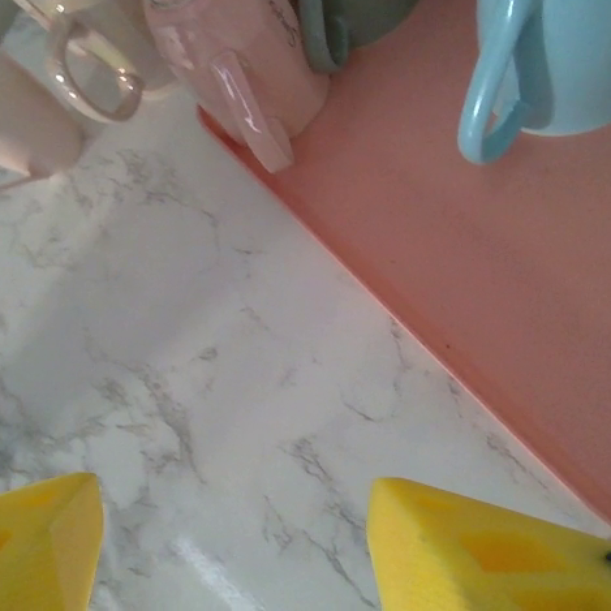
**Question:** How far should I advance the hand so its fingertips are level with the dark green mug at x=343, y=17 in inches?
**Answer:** roughly 11.0 in

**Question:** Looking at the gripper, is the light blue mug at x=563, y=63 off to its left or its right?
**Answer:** right

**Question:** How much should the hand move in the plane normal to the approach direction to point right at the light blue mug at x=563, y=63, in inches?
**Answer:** right: 5.4 in / up: 2.9 in

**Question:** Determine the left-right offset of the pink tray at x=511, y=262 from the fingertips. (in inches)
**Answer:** right: 5.4 in

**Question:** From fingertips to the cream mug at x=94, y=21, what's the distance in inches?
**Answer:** roughly 13.8 in

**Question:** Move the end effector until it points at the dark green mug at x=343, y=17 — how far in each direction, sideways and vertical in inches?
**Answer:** right: 2.5 in / up: 3.9 in

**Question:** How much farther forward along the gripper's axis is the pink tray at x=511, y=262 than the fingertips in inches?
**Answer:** roughly 6.7 in

